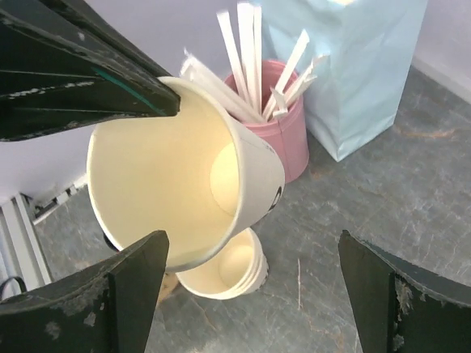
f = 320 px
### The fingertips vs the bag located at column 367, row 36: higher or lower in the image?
Lower.

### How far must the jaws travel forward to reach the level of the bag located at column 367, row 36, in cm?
~23.5cm.

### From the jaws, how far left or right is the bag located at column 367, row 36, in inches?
Right: 4.4in.

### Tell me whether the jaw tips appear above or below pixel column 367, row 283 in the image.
Above.

